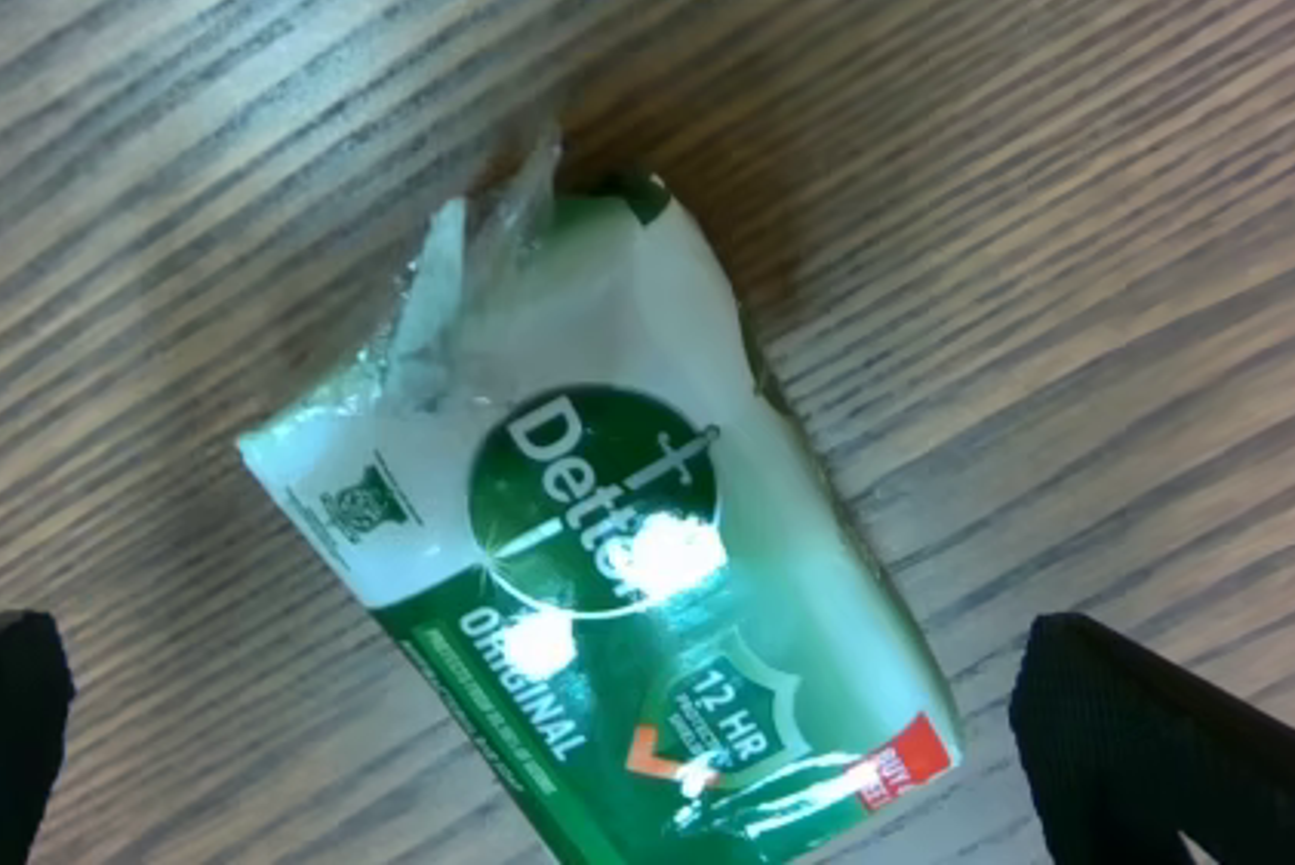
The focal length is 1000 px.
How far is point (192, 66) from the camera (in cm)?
12.2
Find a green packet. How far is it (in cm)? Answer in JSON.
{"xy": [545, 478], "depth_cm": 10.8}
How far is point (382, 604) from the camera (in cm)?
11.4
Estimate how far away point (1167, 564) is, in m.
0.147
